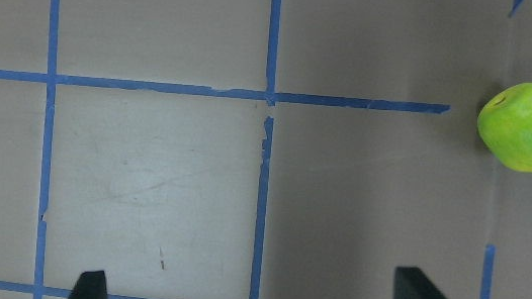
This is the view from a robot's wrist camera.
Is the fingertip distance to the green apple shorter than 200 millimetres? (yes/no)
No.
